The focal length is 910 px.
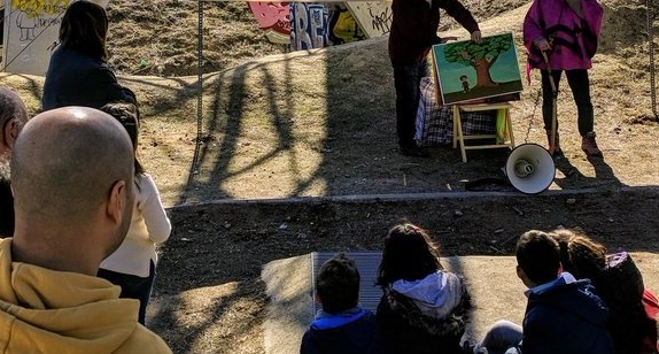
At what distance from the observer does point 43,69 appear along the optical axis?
13542 millimetres

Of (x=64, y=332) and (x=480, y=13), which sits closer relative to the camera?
(x=64, y=332)

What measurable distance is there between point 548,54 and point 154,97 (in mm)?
4816

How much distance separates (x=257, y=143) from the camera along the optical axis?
9.41 meters

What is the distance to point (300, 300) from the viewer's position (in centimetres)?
557

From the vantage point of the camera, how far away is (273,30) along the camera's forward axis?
2009 centimetres

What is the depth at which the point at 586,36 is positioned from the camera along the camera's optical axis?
26.7ft

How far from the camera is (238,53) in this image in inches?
776

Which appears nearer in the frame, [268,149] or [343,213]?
[343,213]

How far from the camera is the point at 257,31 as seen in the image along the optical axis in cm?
2122

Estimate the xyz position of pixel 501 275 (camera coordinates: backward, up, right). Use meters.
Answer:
(-6.00, -0.63, 1.11)

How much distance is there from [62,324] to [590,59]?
7.30m

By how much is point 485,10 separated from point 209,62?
6.87 m

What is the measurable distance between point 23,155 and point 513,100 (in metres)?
7.33

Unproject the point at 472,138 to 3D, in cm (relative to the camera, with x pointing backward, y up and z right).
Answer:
(-867, 37, 135)

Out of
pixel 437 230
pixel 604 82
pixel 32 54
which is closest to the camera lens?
pixel 437 230

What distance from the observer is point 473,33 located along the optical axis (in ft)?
27.8

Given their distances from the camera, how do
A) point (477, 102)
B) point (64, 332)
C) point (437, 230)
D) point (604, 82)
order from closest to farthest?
point (64, 332) < point (437, 230) < point (477, 102) < point (604, 82)

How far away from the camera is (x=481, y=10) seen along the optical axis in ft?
70.5

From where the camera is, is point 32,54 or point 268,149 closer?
point 268,149

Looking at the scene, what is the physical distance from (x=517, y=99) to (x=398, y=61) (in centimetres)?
116

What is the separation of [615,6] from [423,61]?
4.49 metres

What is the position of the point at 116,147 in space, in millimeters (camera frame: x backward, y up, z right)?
(-1694, 55, -399)
